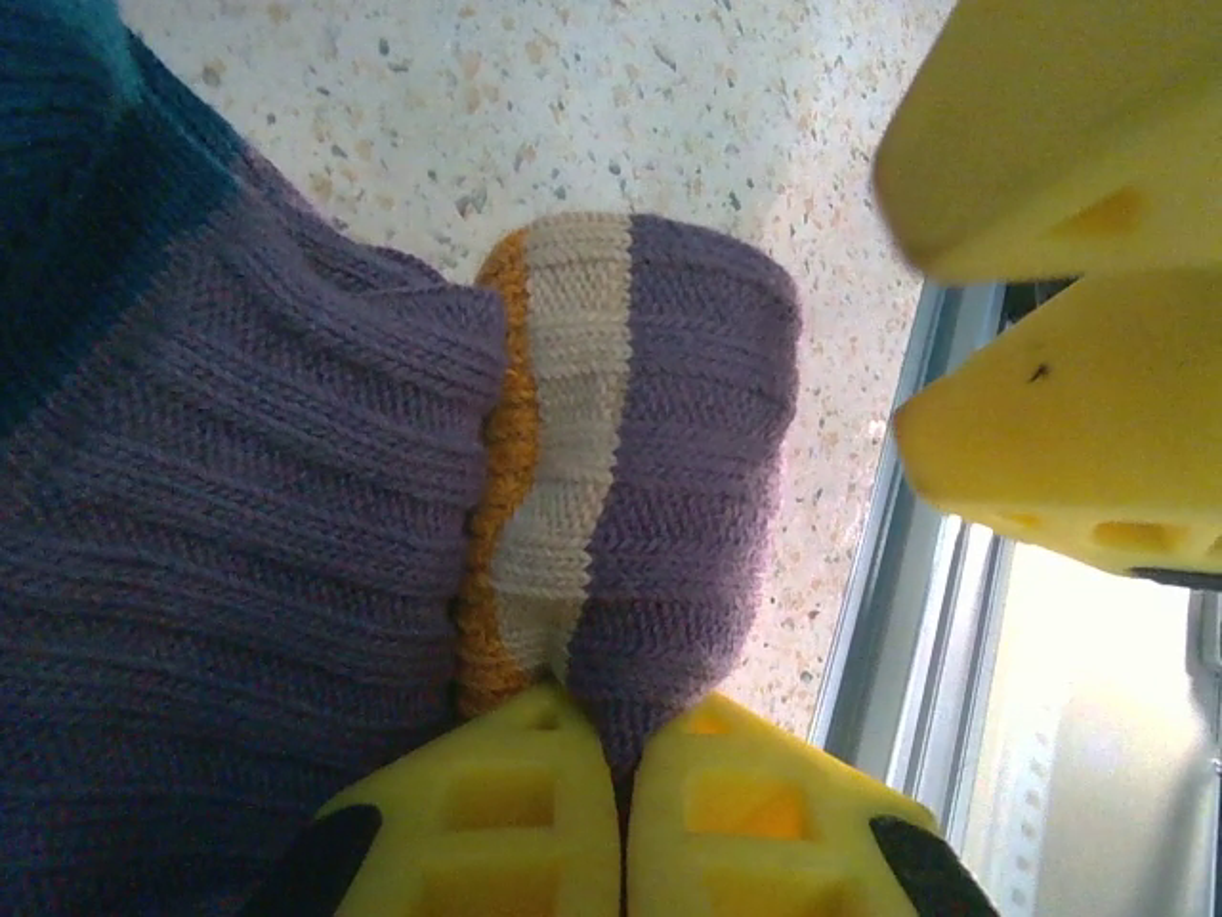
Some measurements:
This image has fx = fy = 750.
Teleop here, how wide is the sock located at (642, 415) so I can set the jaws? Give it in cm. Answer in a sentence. To fit around the sock located at (642, 415), the fingers should spread 3.1 centimeters.
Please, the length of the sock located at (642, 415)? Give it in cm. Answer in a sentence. Tip to tip, the sock located at (642, 415) measures about 5.5 centimeters.
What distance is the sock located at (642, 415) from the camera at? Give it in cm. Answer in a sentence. From the viewpoint of this photo, the sock located at (642, 415) is 7.6 centimeters away.
